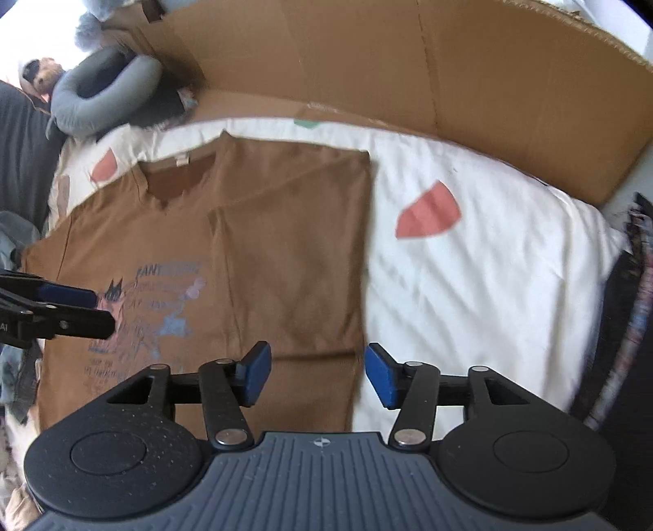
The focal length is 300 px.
Need the farther of the grey neck pillow at pixel (x=102, y=98) and the point at (x=309, y=338) from the camera. Reply in plain English.
The grey neck pillow at pixel (x=102, y=98), I'd say.

So how far away from us is the point at (x=299, y=391) in this picture? (Unit: millimetres) Reply in plain English.
The point at (x=299, y=391) sits about 258mm away.

From the camera, how far is the point at (x=220, y=325)? (Unit: millimetres) Reply in plain English.
Around 303mm.

how far is the grey neck pillow at pixel (x=102, y=98) from the point at (x=309, y=338) in real life
(Unit: millimetres) Reply in plain English.
Best guess: 630mm.

Which sits closer to the camera, the point at (x=440, y=327) or the point at (x=158, y=87), in this frame? Reply in plain English.
the point at (x=440, y=327)

How far do you reckon the point at (x=220, y=325) is from the point at (x=115, y=80)? (Unit: millimetres) Reply in plain English.
They're about 611mm apart.

